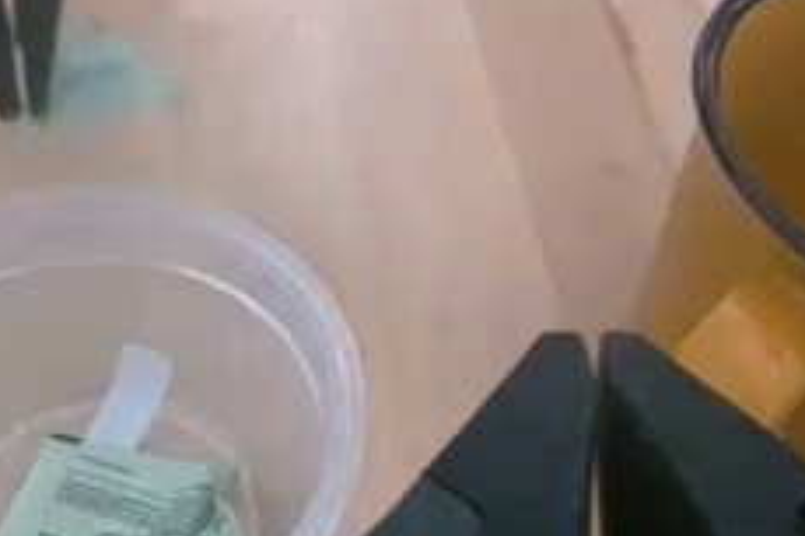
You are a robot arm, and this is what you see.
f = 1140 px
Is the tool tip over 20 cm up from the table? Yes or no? no
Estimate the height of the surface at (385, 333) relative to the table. roughly 0.0 cm
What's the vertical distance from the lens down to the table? roughly 23.2 cm
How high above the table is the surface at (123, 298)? roughly 3.0 cm
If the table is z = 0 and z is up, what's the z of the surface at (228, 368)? roughly 2.0 cm
